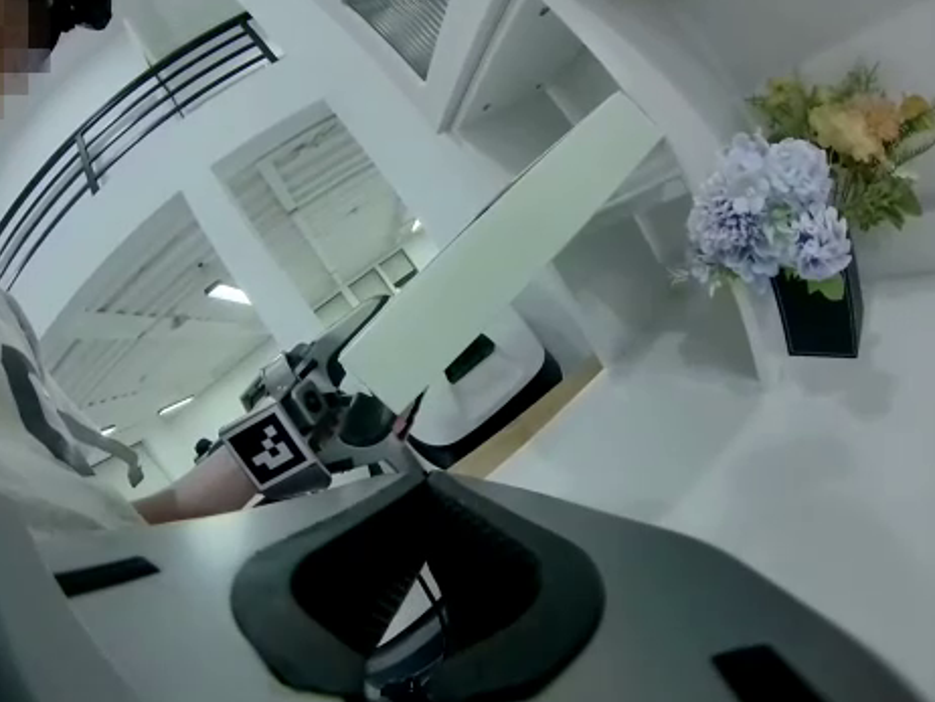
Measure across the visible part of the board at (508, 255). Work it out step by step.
Real size ≈ 5.9 cm
Edge pixels: (473, 220), (532, 279)
Apparent size = √((532 - 473)² + (279 - 220)²) = 83 px
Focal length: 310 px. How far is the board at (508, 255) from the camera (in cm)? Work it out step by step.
Depth = focal length × real size / apparent size = 310 × 5.9 / 83 = 22.0 cm
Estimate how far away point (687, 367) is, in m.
0.350
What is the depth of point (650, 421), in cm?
33.0
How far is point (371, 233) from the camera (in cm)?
373.4
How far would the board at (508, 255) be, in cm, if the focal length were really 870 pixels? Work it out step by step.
Depth = focal length × real size / apparent size = 870 × 5.9 / 83 = 61.8 cm
